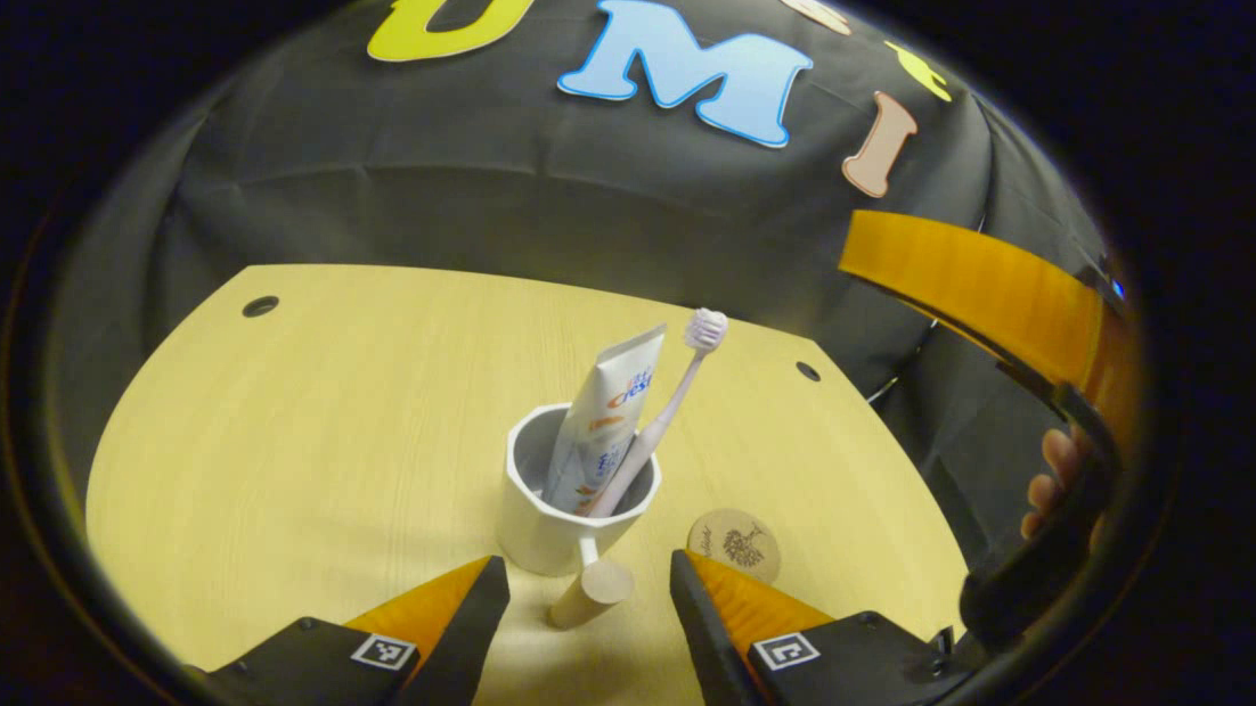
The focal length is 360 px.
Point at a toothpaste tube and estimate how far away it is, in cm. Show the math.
Position in the image: (596, 433)
Edges: (576, 400), (634, 429)
Span in the image = sqrt((634 - 576)^2 + (429 - 400)^2) = 65 px
Actual span ≈ 3.2 cm
Depth = focal length * actual span / span in the image = 360 * 3.2 / 65 = 17.7 cm
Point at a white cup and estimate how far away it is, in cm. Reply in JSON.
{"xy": [540, 533], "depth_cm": 18.3}
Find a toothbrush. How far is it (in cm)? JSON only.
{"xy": [708, 325], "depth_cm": 16.2}
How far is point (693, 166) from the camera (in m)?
0.440
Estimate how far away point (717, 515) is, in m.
0.315
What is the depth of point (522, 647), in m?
0.187
